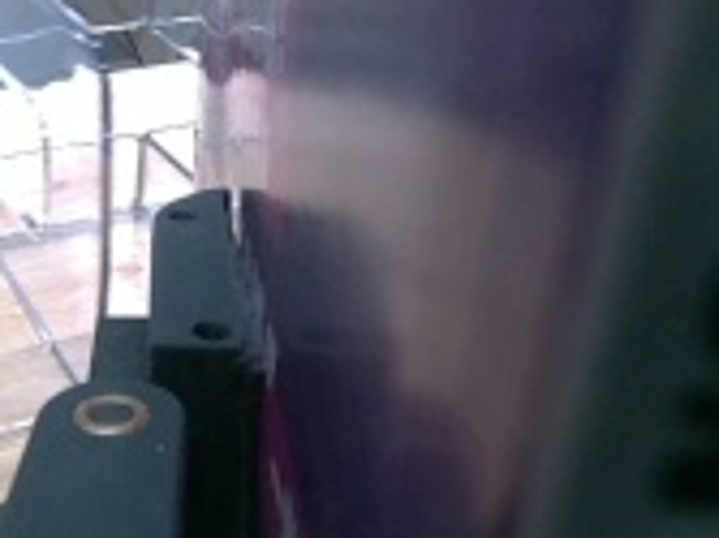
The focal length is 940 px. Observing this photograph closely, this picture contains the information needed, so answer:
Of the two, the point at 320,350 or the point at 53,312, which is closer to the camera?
the point at 320,350

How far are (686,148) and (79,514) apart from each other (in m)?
0.049

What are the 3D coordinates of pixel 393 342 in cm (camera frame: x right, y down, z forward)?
(0.2, 0.5, 6.3)

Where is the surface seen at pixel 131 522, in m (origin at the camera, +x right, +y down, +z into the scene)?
(-0.017, 0.019, 0.068)

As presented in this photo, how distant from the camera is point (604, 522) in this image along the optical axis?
46 mm

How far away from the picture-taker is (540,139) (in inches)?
1.77

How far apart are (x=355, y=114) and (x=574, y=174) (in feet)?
0.105

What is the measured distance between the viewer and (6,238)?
1.350 ft

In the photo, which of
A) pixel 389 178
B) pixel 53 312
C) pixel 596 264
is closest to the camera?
pixel 596 264

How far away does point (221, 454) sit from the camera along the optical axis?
96 mm

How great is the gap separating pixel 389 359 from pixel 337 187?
0.018 meters

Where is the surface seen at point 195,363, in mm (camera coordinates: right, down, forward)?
(-17, 10, 94)

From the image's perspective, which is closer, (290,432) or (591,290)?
(591,290)

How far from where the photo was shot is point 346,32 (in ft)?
0.245

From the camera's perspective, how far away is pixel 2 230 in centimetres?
41.6

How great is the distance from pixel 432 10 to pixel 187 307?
5.4 centimetres

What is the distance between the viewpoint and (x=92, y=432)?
0.077 metres

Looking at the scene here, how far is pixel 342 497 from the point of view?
0.072 meters

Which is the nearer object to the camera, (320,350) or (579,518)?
(579,518)

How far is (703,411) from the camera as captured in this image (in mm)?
43

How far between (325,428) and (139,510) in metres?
0.016

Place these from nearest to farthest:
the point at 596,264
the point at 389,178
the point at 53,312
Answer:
1. the point at 596,264
2. the point at 389,178
3. the point at 53,312
